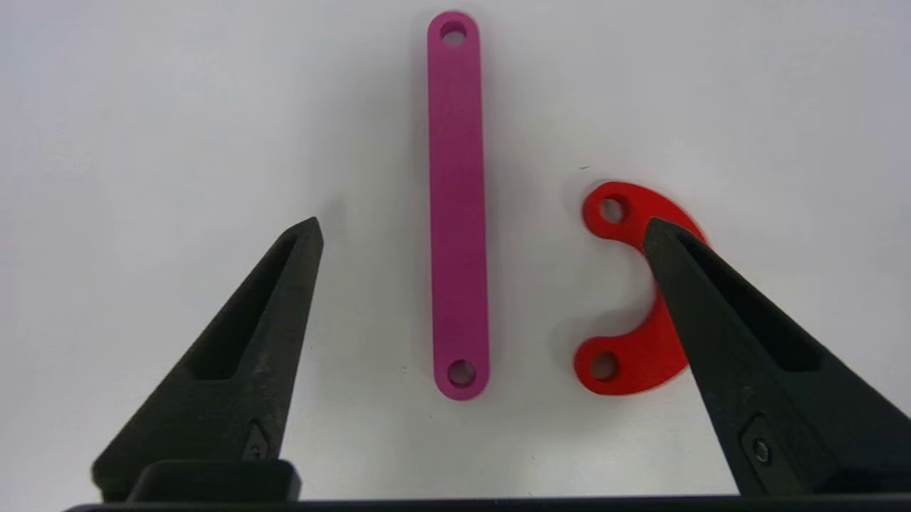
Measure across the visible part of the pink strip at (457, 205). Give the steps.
Real size: about 1.8 cm
Edges: (430, 206), (484, 205)
Size in the image = sqrt((484 - 430)^2 + (206 - 205)^2) = 54 px
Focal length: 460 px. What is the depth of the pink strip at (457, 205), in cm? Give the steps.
Depth = focal length * real size / size in the image = 460 * 1.8 / 54 = 15.3 cm
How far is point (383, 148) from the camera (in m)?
0.162
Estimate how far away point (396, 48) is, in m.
0.167
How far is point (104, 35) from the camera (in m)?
0.170
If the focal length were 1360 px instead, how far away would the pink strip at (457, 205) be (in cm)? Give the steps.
Depth = focal length * real size / size in the image = 1360 * 1.8 / 54 = 45.3 cm
